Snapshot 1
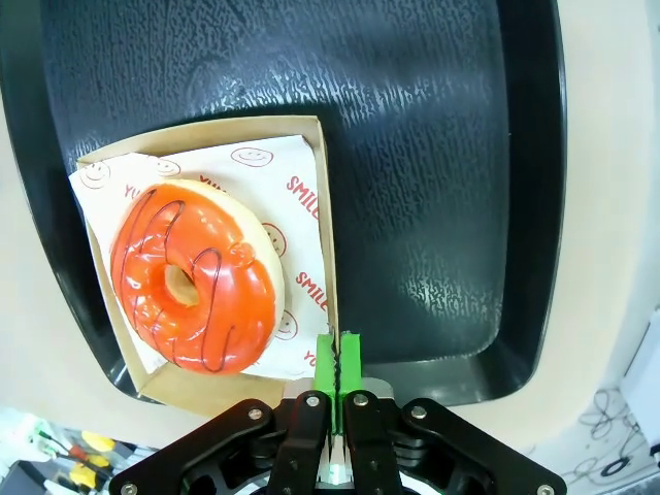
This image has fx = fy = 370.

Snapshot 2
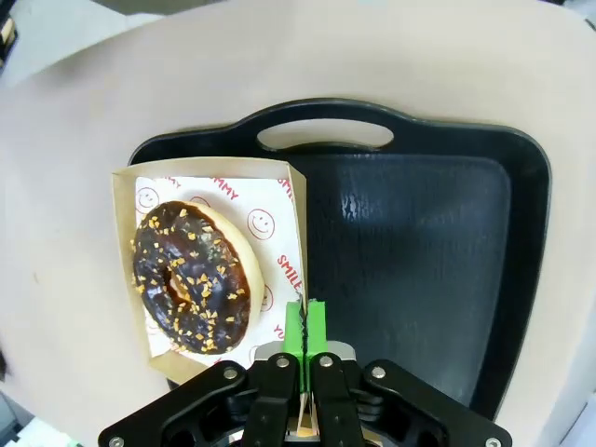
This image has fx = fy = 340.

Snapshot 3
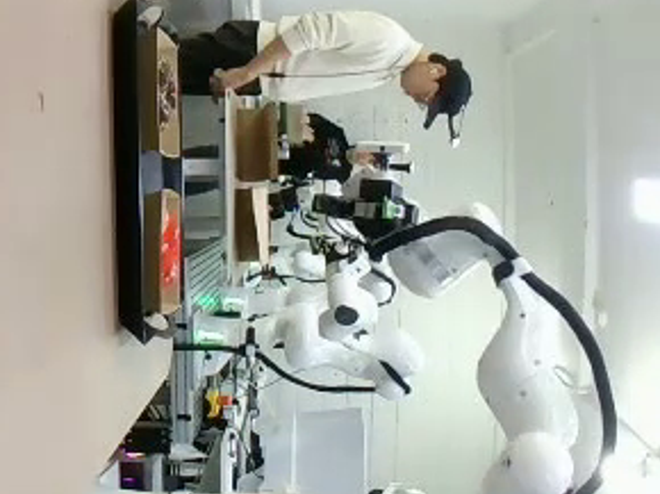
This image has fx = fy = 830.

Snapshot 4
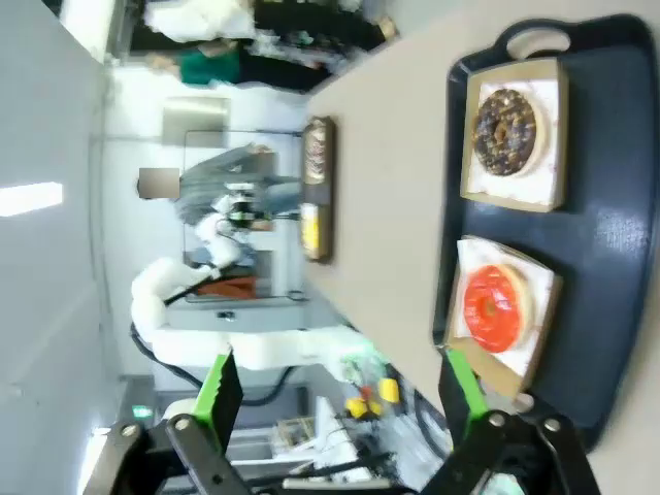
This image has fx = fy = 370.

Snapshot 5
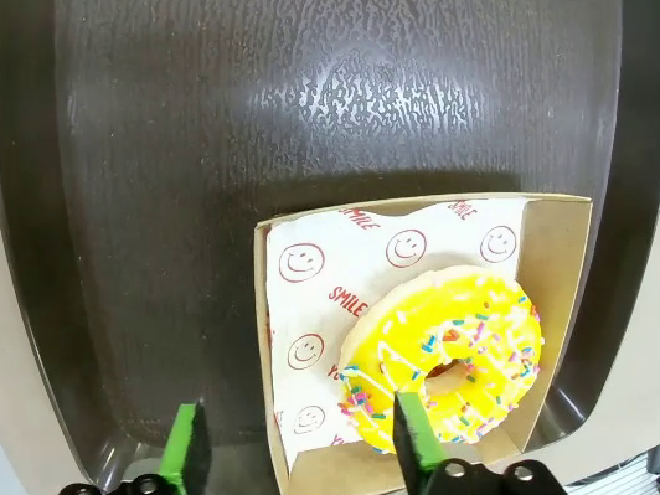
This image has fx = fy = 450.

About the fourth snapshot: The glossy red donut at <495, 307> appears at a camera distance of 35.7 cm.
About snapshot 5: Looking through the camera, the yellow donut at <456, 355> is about 17.0 cm away.
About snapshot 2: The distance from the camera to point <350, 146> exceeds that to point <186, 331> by 4.4 cm.
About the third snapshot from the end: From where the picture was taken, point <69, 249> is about 71.5 cm away.
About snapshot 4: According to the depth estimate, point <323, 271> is 103.4 cm from the camera.
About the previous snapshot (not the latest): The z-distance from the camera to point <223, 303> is 421.4 cm.
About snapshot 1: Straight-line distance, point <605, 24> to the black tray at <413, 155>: 12.9 cm.
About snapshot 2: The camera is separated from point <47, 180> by 27.3 cm.
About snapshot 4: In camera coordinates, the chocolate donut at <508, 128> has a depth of 32.5 cm.
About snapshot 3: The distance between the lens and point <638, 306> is 357.5 cm.
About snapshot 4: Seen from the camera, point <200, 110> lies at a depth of 386.1 cm.
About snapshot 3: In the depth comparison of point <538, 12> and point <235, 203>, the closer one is point <235, 203>.
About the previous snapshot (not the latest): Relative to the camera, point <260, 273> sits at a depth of 440.7 cm.
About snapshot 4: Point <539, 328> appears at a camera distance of 31.9 cm.
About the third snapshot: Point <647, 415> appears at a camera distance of 338.6 cm.
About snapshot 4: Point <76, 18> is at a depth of 273.9 cm.
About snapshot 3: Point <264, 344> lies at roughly 283.6 cm from the camera.
